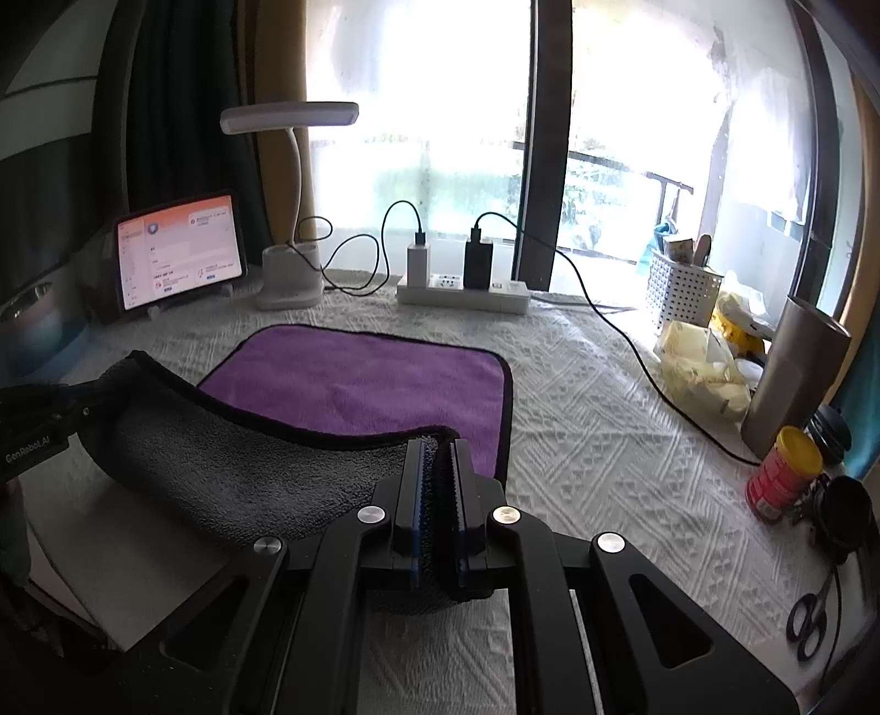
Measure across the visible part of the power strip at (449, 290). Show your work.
Actual size ≈ 18.9 cm
Edge pixels: (396, 286), (529, 298)
Size in pixels = √((529 - 396)² + (298 - 286)²) = 134 px
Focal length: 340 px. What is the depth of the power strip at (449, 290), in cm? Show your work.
Distance = focal length · actual size / size in pixels = 340 · 18.9 / 134 = 48.0 cm
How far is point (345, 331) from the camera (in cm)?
38.8
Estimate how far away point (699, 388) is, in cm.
25.4
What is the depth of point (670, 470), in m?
0.217
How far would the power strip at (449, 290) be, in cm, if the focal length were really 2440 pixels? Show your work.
Distance = focal length · actual size / size in pixels = 2440 · 18.9 / 134 = 344.1 cm
